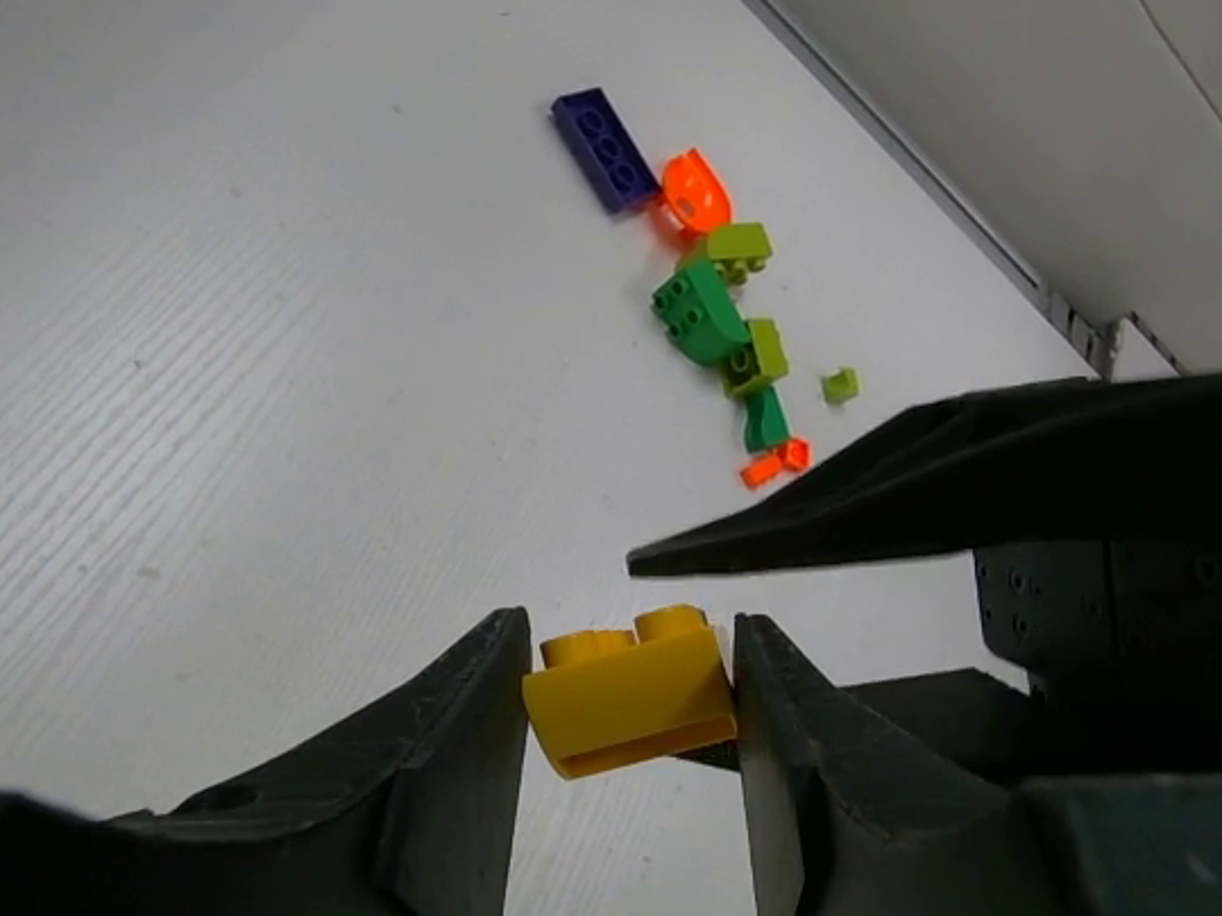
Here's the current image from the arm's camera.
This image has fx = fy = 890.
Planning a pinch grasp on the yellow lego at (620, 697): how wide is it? About 2.1 centimetres.
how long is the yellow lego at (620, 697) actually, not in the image About 3.0 centimetres.
